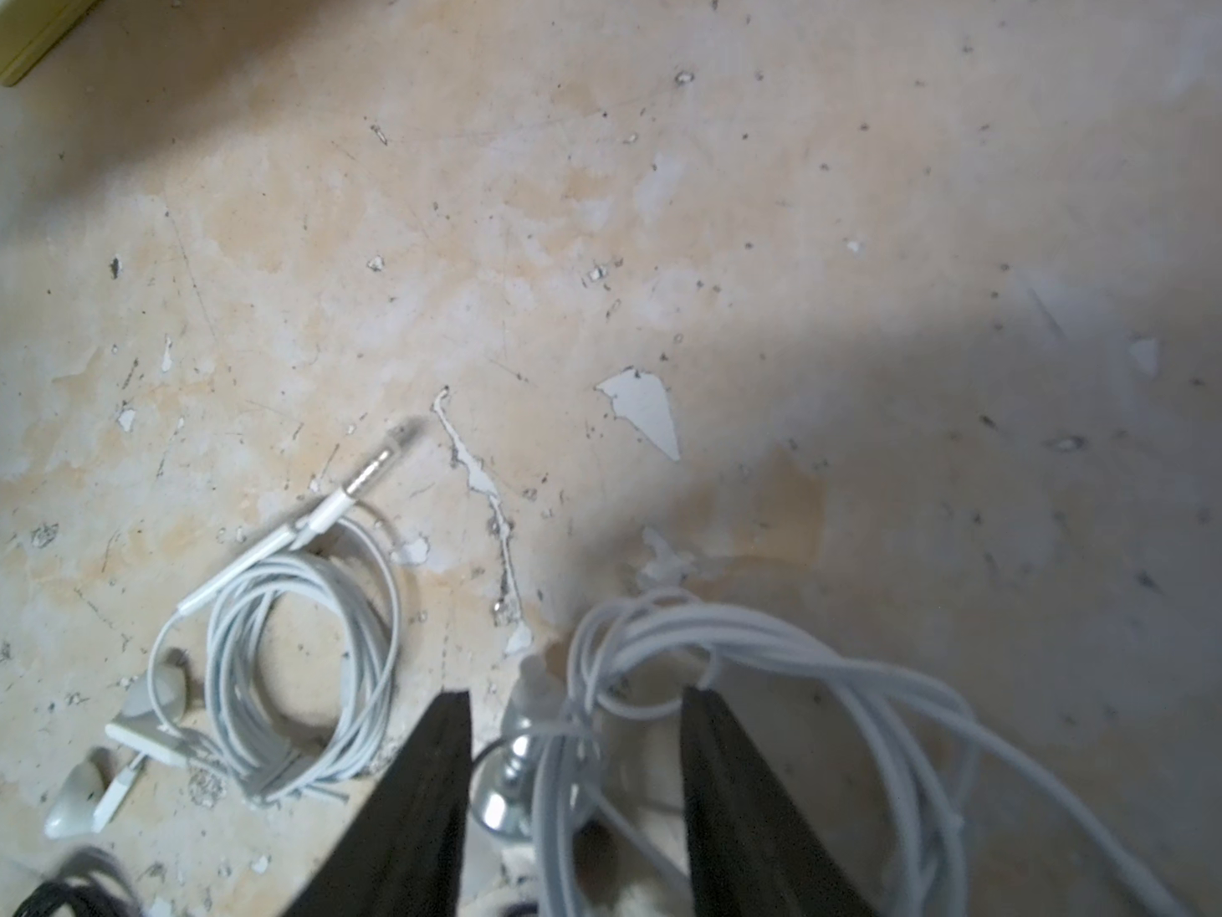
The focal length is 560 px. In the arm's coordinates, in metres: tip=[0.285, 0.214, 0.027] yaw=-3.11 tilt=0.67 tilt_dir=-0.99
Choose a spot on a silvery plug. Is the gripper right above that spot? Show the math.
Silvery plug: at (507, 800)
Where the gripper would land: (584, 698)
Offset right in the picture: about -0.017 m
Offset up in the picture: about -0.020 m
Picture right, in the arm's axes = (cos(yaw), sin(yaw)) = (cos(-3.11), sin(-3.11)) = (-1.000, -0.032)
Picture up, in the arm's axes = (-sin(yaw), cos(yaw)) = (0.032, -1.000)
Move = offset right * picture right + offset up * picture up = -0.017 * (-1.000, -0.032) + (-0.020) * (0.032, -1.000) = (0.016, 0.021) m
Target = tip + move = (0.285, 0.214) + (0.016, 0.021) = (0.301, 0.235) m
Length of the move = sqrt(0.016^2 + 0.021^2) = 0.026 m
Lined up (within 0.02 m)? 0.026 >= 0.02, so no
